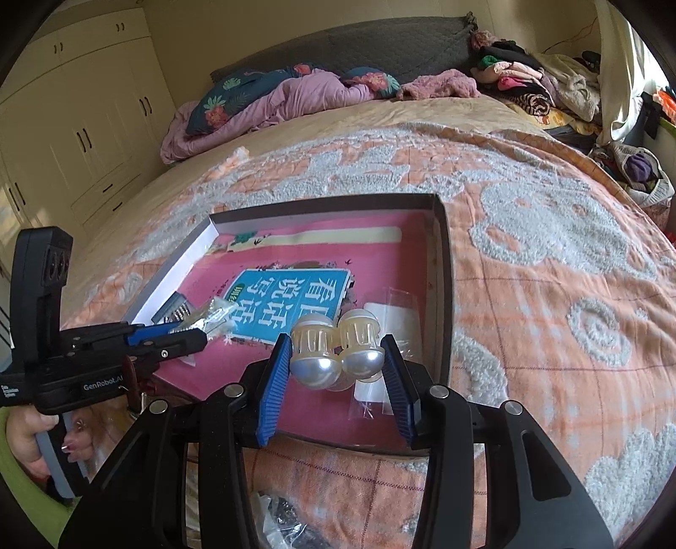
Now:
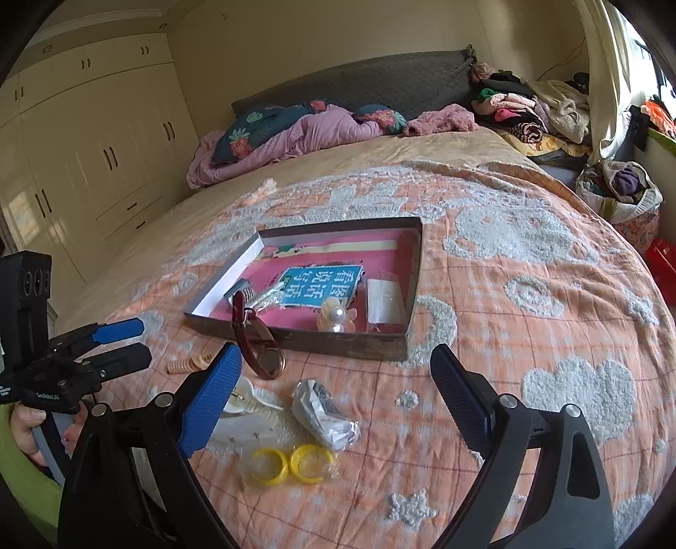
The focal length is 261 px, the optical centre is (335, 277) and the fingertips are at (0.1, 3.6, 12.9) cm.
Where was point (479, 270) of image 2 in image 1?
[531, 287]
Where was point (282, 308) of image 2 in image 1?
[227, 341]
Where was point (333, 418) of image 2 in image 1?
out of view
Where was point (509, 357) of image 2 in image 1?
[576, 448]
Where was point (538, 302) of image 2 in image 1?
[607, 343]
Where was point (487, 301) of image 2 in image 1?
[549, 346]
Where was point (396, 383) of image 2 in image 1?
[403, 500]
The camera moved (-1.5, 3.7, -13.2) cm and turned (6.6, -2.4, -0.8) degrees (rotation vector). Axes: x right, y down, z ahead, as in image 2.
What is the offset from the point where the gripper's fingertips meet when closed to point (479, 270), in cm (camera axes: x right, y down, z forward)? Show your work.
In image 1: (531, 287)
Lens distortion: too large to triangulate
Depth ≈ 29.0 cm
Right of the camera ≈ 18.0 cm
Down from the camera ≈ -0.8 cm
From the fingertips = (right, down, depth) - fingertips = (18.0, -0.8, 29.0) - (0.1, 3.6, 12.9) = (17.9, -4.4, 16.1) cm
Would the fingertips close on that exact spot? no
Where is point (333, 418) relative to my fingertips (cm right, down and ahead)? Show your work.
In image 1: out of view, so can't triangulate
Depth ≈ 18.6 cm
Right of the camera ≈ -0.2 cm
Down from the camera ≈ 11.3 cm
From the fingertips = (right, down, depth) - fingertips = (-0.2, 11.3, 18.6) - (0.1, 3.6, 12.9) = (-0.3, 7.7, 5.7) cm
Would the fingertips close on that exact spot? no
